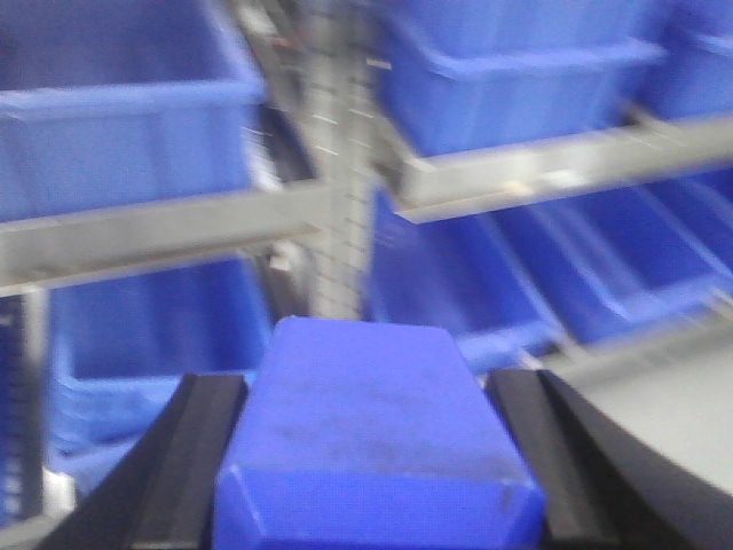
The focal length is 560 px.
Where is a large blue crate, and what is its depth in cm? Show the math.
Pixel: (449, 274)
Edges: (368, 275), (545, 306)
Span in pixels = √((545 - 368)² + (306 - 275)²) = 180 px
Physical span ≈ 43.2 cm
Depth = focal length · physical span / span in pixels = 560 · 43.2 / 180 = 134.4 cm
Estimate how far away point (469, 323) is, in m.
1.34
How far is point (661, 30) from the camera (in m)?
0.94
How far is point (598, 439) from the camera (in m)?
0.09
